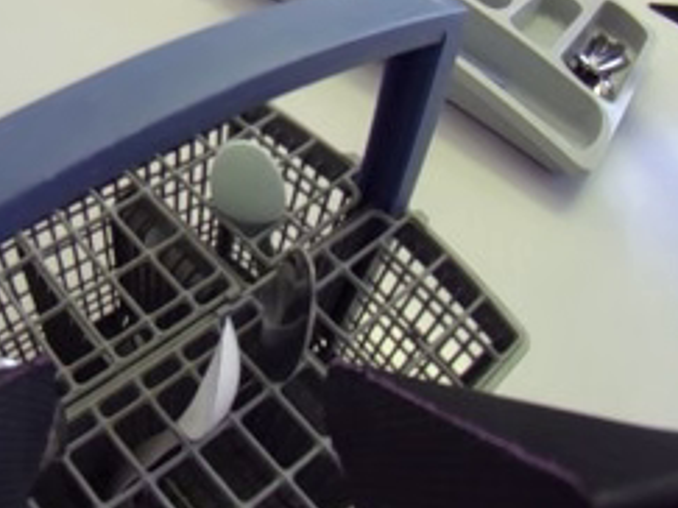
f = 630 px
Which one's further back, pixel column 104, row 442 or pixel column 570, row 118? pixel column 570, row 118
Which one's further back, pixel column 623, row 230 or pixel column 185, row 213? pixel column 623, row 230
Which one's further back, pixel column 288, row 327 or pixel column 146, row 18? pixel column 146, row 18
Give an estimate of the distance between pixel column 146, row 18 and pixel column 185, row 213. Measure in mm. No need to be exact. 307 mm
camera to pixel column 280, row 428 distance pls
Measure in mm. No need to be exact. 169 mm
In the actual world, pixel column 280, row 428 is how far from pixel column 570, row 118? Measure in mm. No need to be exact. 390 mm
